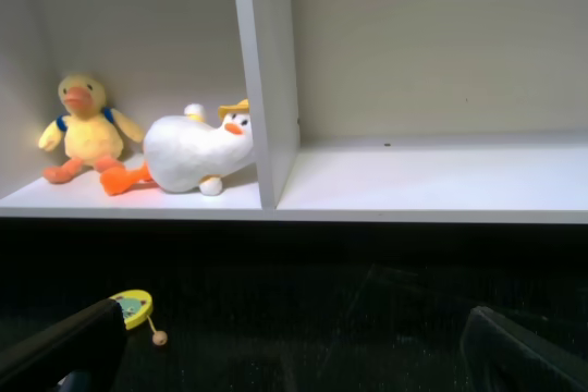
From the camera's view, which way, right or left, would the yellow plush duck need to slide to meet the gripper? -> right
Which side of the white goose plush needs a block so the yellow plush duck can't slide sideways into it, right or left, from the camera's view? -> left
